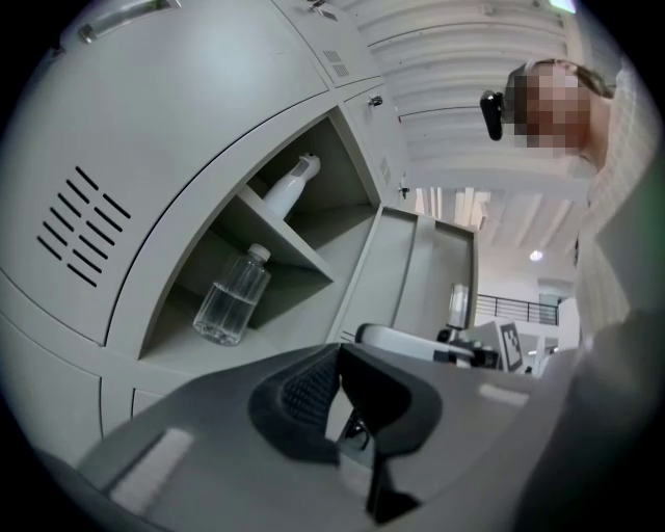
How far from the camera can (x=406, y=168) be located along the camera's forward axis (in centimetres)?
55.6

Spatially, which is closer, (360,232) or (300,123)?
(300,123)

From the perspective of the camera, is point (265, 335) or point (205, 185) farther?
point (265, 335)

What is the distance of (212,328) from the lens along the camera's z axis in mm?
205

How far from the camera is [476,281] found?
0.841ft

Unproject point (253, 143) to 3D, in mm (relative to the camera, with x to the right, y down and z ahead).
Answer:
(-79, -119, 120)

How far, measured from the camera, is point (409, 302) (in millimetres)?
267

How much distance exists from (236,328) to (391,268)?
31.1 centimetres

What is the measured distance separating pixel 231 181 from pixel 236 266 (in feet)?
0.53

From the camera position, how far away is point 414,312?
25.8 cm

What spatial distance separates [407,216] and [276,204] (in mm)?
299

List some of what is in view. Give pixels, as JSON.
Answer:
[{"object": "water bottle", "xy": [231, 296]}]

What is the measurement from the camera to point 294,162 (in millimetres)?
362

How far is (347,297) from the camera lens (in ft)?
0.97

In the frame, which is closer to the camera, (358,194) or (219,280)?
(219,280)

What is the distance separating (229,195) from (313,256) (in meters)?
0.18

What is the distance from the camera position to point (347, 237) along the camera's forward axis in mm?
395

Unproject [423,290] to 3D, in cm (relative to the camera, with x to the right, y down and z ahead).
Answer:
(16.8, 4.6, 26.9)
